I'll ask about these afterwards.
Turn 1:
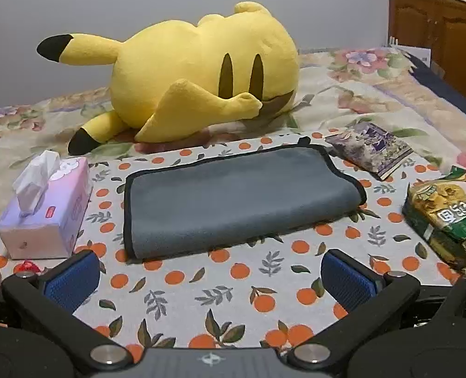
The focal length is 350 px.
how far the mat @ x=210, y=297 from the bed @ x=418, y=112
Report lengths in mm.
671 millimeters

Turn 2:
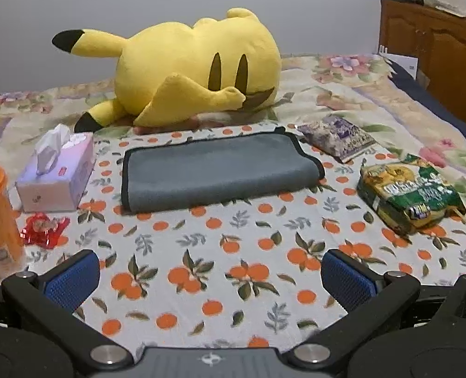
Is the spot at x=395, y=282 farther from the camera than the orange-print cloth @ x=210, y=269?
nope

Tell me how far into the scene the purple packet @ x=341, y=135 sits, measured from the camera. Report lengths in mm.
615 millimeters

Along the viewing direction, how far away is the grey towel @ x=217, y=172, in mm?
529 millimeters

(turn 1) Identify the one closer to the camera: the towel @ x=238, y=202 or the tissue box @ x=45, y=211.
the tissue box

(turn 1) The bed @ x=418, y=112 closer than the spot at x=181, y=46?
nope

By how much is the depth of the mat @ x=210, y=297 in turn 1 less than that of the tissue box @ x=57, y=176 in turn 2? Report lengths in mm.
107 millimeters

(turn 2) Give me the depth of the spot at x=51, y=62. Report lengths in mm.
1573 millimeters

